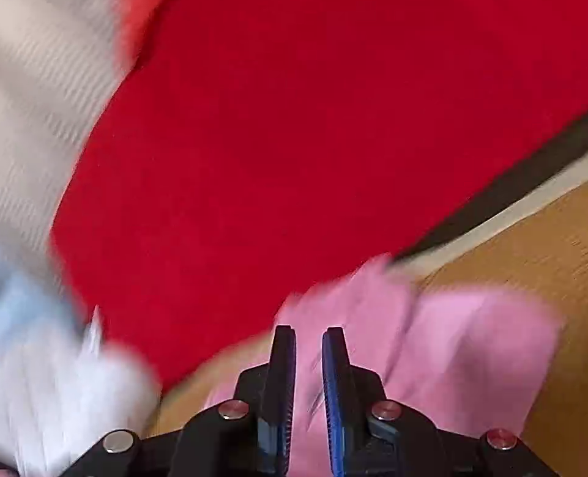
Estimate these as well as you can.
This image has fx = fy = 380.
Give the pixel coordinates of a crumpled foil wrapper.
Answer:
I'd need a view that shows the crumpled foil wrapper, and this one doesn't.
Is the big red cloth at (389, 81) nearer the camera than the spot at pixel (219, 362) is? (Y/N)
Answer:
Y
